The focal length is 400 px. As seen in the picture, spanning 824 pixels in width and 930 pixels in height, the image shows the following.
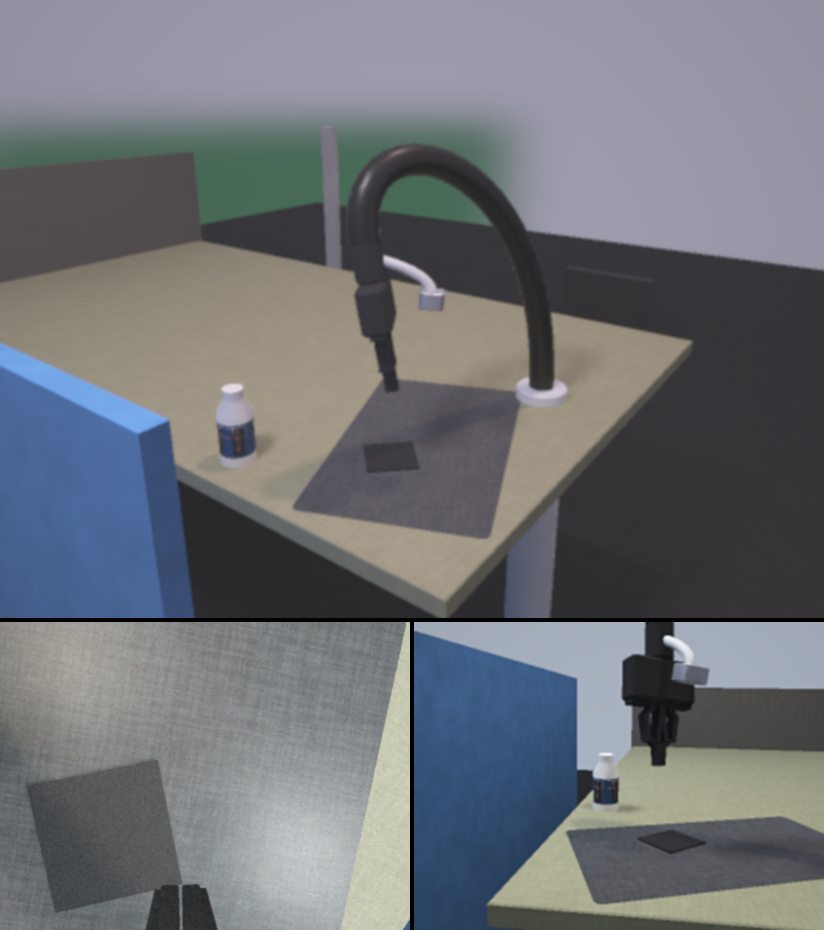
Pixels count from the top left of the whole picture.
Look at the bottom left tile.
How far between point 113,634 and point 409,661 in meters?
0.186

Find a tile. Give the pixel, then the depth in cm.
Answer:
(105,835), 23.8 cm

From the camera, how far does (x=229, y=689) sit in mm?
244

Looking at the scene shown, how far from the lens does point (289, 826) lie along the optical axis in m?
0.258

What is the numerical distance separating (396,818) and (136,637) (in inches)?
7.92

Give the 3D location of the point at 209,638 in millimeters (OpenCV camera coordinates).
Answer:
(3, -82, 239)

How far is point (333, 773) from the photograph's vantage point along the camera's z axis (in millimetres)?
259

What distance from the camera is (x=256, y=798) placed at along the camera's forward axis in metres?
0.253

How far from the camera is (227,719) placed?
24.5 cm

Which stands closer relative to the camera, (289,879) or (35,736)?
(35,736)

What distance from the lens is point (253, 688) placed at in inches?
9.68

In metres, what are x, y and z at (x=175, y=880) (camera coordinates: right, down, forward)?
(-0.018, 0.064, 0.247)

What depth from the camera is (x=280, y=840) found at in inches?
10.16

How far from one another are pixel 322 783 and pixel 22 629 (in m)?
0.202

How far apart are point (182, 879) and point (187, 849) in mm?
19

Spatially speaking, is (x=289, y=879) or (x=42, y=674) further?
(x=289, y=879)

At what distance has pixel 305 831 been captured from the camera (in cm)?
26.0
